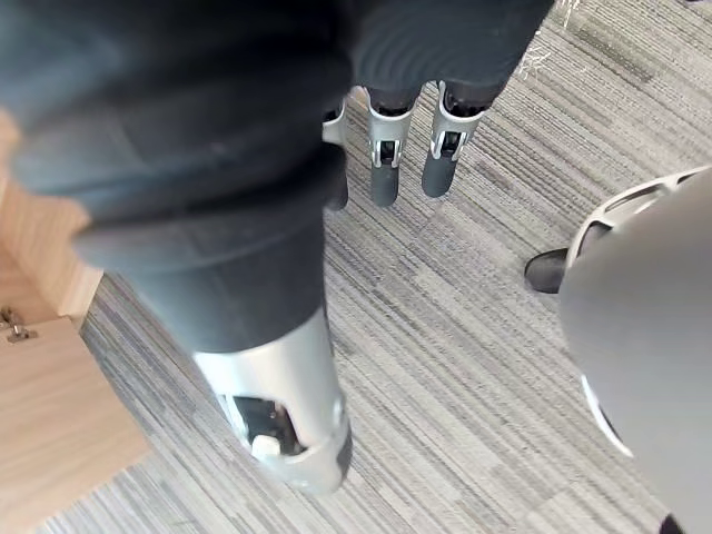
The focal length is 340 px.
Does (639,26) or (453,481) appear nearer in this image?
(639,26)

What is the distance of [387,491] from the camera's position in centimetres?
67.3

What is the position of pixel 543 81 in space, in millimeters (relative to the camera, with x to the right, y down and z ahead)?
(284, -287, 485)

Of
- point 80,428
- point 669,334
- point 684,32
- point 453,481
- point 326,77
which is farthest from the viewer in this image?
point 80,428

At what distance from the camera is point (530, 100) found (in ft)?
1.623

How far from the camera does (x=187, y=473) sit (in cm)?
90.6

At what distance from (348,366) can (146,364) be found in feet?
1.958

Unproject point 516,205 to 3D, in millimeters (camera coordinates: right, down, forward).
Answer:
(262, -115, 519)

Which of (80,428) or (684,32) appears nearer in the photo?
(684,32)

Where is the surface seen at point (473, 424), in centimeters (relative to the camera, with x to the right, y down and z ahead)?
(22.2, 25.4, 59.1)

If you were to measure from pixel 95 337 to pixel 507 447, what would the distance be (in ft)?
3.527

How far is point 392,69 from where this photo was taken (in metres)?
0.072

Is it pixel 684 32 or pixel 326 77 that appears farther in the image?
pixel 684 32

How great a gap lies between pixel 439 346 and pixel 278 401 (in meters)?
0.565

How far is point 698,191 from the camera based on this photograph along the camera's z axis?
10.6cm

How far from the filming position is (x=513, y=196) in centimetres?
51.9

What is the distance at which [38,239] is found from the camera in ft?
2.932

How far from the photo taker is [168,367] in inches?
34.26

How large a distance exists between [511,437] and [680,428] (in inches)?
21.35

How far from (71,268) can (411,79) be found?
107.3 centimetres

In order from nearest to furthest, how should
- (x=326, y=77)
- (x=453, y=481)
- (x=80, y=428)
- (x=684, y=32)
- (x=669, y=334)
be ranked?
(x=326, y=77)
(x=669, y=334)
(x=684, y=32)
(x=453, y=481)
(x=80, y=428)

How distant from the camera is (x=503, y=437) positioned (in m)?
0.576

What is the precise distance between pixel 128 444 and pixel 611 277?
40.19 inches
